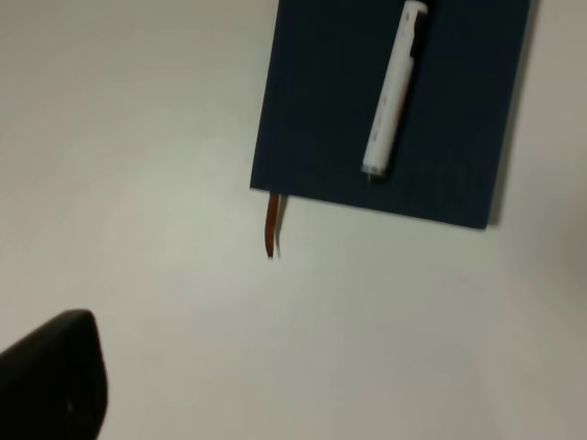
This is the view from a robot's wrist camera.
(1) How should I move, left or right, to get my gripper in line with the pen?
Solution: Right
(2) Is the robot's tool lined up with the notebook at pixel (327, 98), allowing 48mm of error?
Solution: Yep
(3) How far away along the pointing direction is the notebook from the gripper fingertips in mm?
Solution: 281mm
